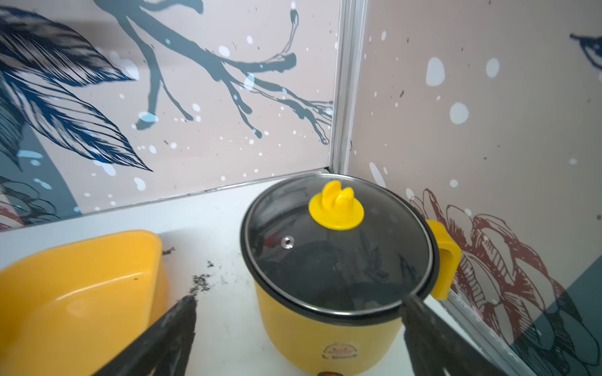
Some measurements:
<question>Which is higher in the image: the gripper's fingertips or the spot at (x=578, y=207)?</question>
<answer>The spot at (x=578, y=207).</answer>
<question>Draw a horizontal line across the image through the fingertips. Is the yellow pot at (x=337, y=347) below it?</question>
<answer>Yes.</answer>
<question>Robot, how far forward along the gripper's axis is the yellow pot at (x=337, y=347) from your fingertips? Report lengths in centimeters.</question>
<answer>2.8 cm.</answer>
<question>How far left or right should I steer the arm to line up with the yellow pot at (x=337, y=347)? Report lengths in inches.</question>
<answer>1.1 in right.</answer>
